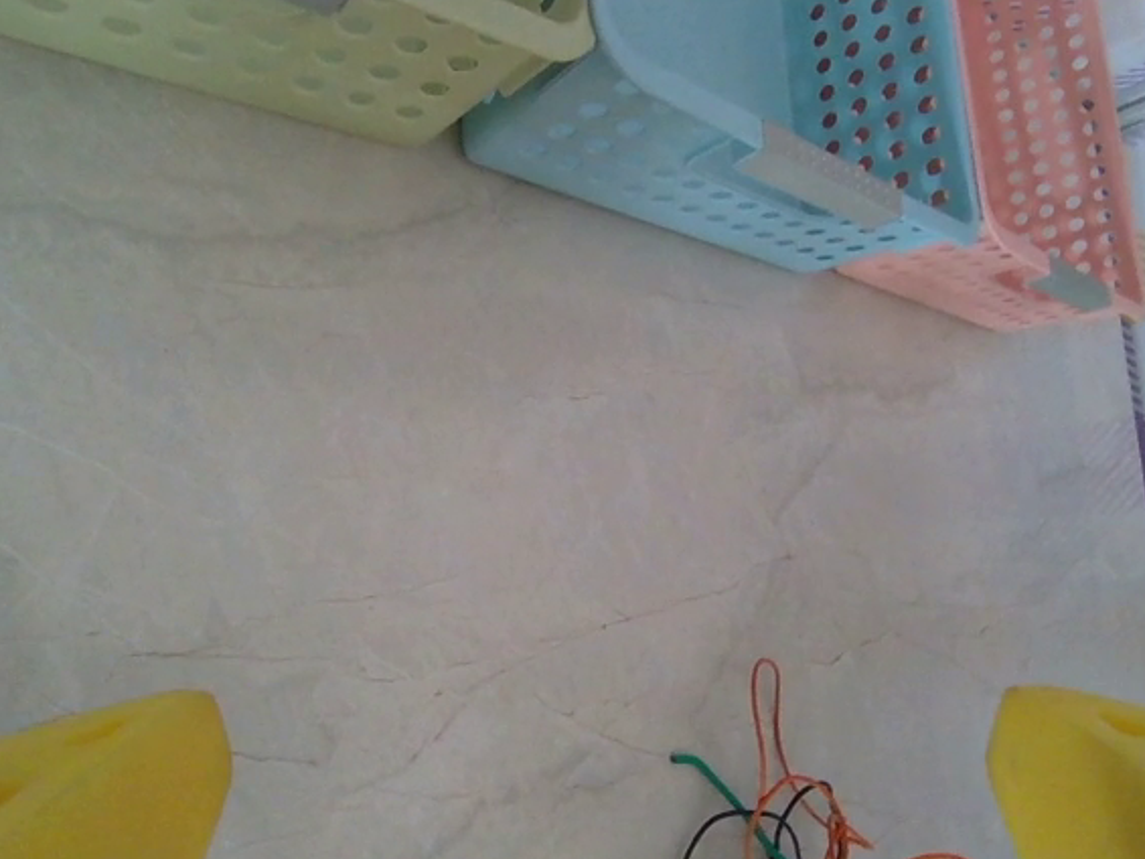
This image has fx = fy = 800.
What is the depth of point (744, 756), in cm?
30.6
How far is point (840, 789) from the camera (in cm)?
34.0
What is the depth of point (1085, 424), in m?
0.591
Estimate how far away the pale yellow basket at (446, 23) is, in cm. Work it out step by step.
Physical size ~ 13.4 cm
Edge pixels: (35, 42), (592, 42)
Apparent size = 592 - 35 = 557 px
Distance = focal length * physical size / apparent size = 800 * 13.4 / 557 = 19.2 cm
